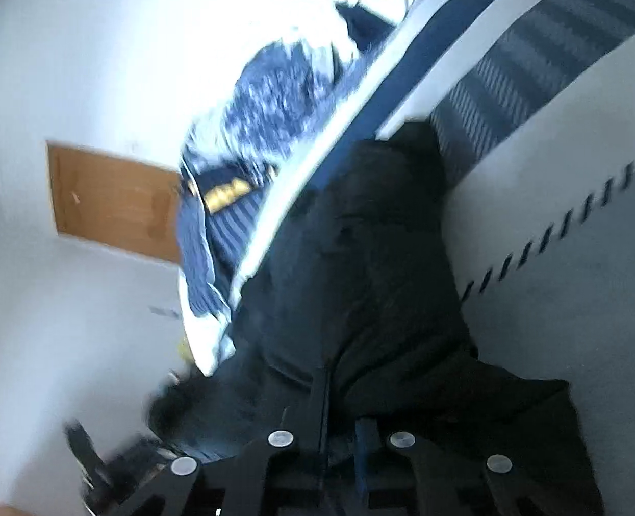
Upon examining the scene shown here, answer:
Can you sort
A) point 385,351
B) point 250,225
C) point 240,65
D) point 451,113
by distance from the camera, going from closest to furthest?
point 385,351
point 451,113
point 240,65
point 250,225

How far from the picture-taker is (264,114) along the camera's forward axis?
650mm

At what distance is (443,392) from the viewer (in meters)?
0.096

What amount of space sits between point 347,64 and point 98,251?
2.741 meters

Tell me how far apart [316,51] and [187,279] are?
0.844 metres

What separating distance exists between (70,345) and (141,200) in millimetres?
1226

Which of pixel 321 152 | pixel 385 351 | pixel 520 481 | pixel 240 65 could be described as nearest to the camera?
pixel 520 481

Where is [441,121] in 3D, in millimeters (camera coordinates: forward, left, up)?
(219, -95, 111)

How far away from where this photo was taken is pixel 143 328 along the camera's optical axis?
2.143 metres

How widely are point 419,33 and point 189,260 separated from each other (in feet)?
3.018

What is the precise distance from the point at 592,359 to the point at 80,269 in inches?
117.93

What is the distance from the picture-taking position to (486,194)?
0.523ft

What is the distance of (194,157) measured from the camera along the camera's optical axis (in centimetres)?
89.6

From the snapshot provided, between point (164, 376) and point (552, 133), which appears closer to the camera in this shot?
point (552, 133)

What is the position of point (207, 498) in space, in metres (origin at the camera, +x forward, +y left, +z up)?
(0.058, 0.029, -0.058)

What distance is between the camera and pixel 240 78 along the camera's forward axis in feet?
2.003

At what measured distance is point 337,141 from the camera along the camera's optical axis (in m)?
0.437

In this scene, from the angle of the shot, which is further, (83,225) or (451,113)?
(83,225)

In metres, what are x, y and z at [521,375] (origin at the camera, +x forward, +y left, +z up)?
(0.108, -0.088, -0.048)

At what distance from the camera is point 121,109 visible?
5.133ft

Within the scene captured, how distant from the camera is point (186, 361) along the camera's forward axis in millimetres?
1856

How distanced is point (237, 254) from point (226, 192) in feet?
0.654

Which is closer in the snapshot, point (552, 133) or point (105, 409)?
point (552, 133)
